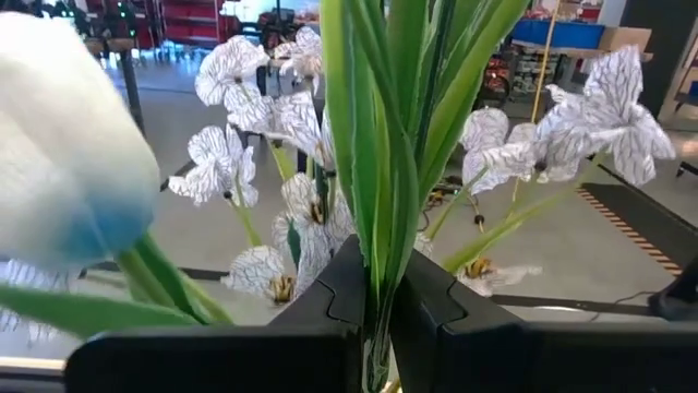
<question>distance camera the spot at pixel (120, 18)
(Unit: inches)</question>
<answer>Approximately 119.7 inches.</answer>
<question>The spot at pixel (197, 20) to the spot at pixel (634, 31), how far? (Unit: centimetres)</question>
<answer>Approximately 420.6 centimetres.</answer>
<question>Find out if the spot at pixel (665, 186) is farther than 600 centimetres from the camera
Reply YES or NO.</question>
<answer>NO.</answer>
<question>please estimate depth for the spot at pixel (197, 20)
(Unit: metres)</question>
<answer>Approximately 3.924 metres.</answer>
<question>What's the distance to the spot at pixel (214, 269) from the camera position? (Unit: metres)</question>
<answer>Approximately 1.768 metres.</answer>
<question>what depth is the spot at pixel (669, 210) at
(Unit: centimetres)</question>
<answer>Approximately 252.1 centimetres.</answer>
